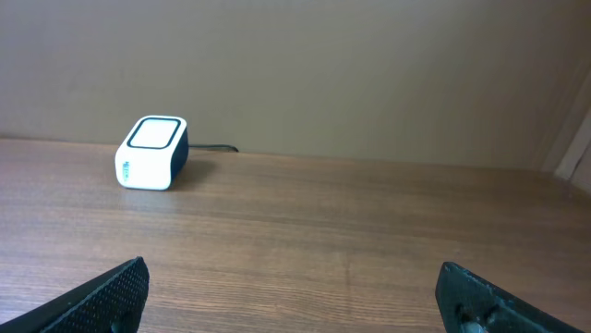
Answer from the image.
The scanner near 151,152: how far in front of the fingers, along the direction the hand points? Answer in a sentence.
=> The approach depth from the fingertips to the scanner near 151,152 is about 36 cm.
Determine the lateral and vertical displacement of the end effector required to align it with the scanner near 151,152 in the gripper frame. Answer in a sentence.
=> In the gripper's own frame, pointing the fingers straight at the scanner near 151,152 calls for a shift of 22 cm left and 11 cm down.
